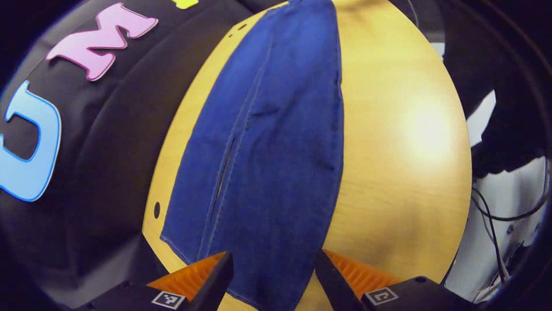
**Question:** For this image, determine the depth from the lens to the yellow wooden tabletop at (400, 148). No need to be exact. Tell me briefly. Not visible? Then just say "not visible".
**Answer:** It's roughly 0.16 m from the lens.

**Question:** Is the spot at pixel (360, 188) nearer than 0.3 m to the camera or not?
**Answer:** Yes

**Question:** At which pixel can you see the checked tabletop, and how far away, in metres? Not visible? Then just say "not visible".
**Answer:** not visible

